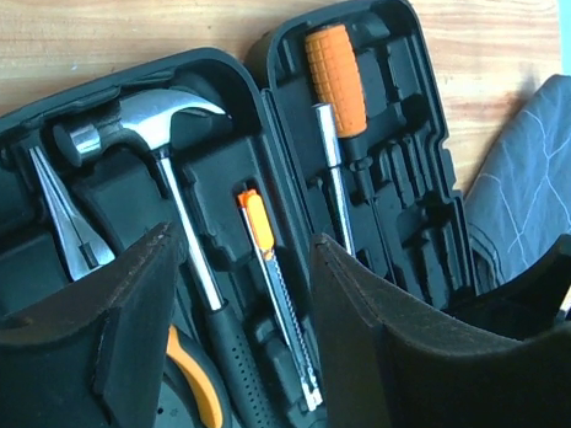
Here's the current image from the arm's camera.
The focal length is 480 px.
Horizontally in the camera view, the space between the orange handle at (328, 46) and the perforated black handle at (230, 342) lies on which side of the perforated black handle at (230, 342), right or left?
Right.

Scanning the image from right to left, is the perforated black handle at (230, 342) passed before the orange handle at (328, 46)?
No.

